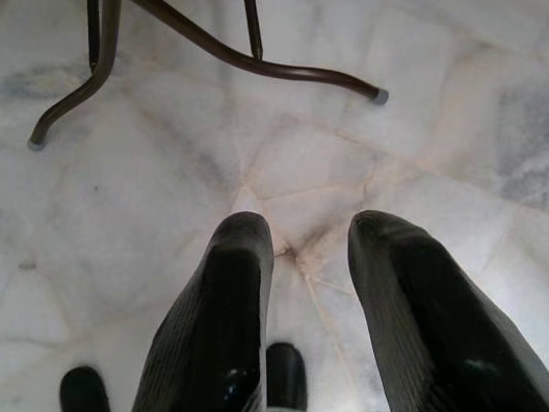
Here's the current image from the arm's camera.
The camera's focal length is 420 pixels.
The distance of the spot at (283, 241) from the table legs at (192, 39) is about 339 millimetres.
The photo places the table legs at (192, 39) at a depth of 535 millimetres.
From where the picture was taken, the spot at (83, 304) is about 702 millimetres away.
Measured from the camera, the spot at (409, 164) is 707 millimetres away.
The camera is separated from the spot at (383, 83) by 745 millimetres.
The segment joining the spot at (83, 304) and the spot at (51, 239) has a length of 133 millimetres.
